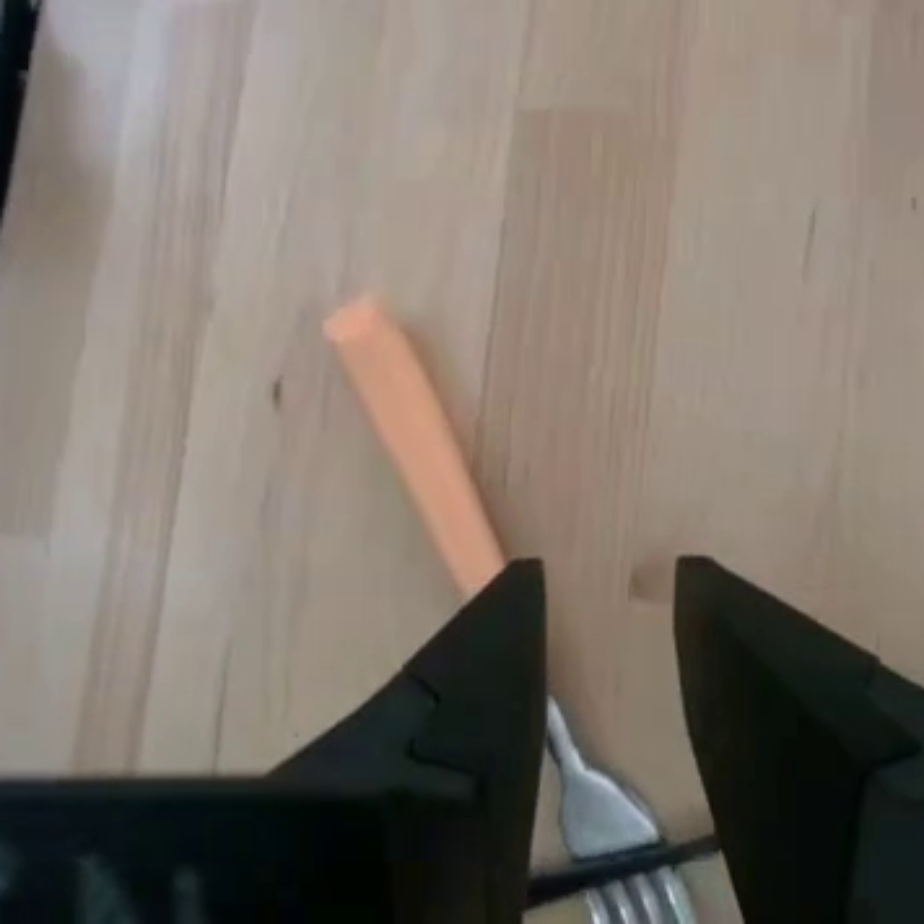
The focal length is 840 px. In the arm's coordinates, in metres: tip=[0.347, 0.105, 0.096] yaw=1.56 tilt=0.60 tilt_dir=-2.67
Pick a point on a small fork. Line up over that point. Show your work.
Small fork: pixel (608, 824)
Going straight down, the gripper lands at: (718, 597)
Gap right in the image: about -0.028 m
Gap up in the image: about -0.055 m
Image right, in the arm's axes = (cos(yaw), sin(yaw)) = (cos(1.56), sin(1.56)) = (0.011, 1.000)
Image up, in the arm's axes = (-sin(yaw), cos(yaw)) = (-1.000, 0.011)
Move = gap right * image right + gap up * image up = -0.028 * (0.011, 1.000) + (-0.055) * (-1.000, 0.011) = (0.055, -0.029) m
Target = tip + move = (0.347, 0.105) + (0.055, -0.029) = (0.402, 0.076) m
Distance to move = sqrt(0.055^2 + (-0.029)^2) = 0.062 m
Already lined up (within 0.02 m)? 0.062 >= 0.02, so no
